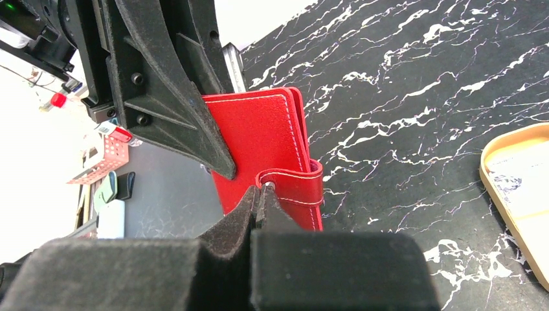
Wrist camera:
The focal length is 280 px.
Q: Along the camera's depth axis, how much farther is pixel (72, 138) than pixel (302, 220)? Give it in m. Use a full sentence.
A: The depth of pixel (72, 138) minus the depth of pixel (302, 220) comes out to 0.715 metres.
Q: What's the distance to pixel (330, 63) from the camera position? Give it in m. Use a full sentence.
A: In this image, the depth of pixel (330, 63) is roughly 0.554 metres.
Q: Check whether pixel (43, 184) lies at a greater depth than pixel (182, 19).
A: yes
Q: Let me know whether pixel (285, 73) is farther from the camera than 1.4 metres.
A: no
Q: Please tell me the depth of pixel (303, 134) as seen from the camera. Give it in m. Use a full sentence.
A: The depth at pixel (303, 134) is 0.143 metres.
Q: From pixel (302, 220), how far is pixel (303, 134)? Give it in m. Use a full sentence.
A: The real-world distance between pixel (302, 220) and pixel (303, 134) is approximately 0.050 metres.
